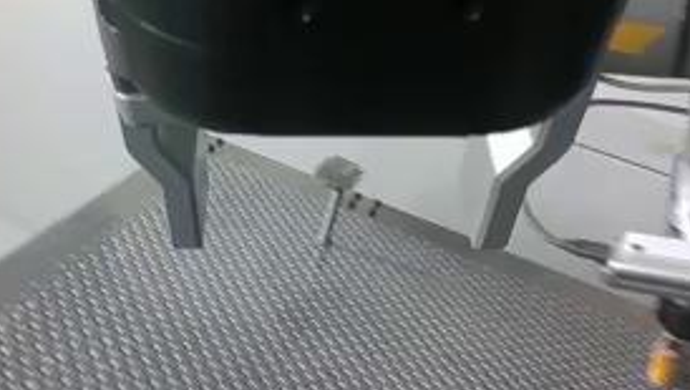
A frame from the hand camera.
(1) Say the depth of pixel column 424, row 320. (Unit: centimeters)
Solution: Close to 83.3 centimeters.
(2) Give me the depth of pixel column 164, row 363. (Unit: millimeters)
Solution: It's 660 millimeters away.
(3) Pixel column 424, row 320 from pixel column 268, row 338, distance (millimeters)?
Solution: Just about 189 millimeters.
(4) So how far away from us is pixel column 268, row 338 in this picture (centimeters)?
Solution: I'd say 73.1 centimeters.
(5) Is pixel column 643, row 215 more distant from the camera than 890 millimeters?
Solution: yep
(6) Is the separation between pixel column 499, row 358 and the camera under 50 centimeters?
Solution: nope
